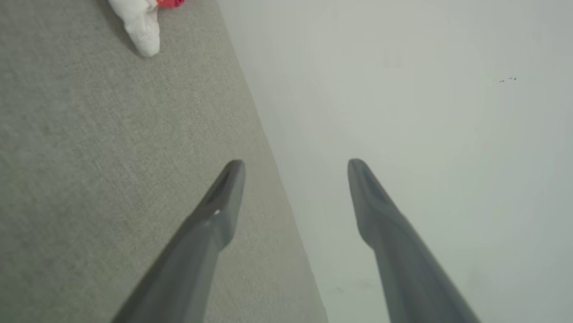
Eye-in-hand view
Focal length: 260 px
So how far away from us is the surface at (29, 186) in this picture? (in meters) approx. 0.122 meters
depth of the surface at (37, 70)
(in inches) approx. 5.1 inches
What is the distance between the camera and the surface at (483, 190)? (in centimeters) approx. 65.2 centimeters
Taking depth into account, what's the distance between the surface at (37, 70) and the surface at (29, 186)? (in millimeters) approx. 57 millimeters
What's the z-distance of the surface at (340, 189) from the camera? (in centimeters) approx. 72.2 centimeters
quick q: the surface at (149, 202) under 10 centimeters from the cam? no
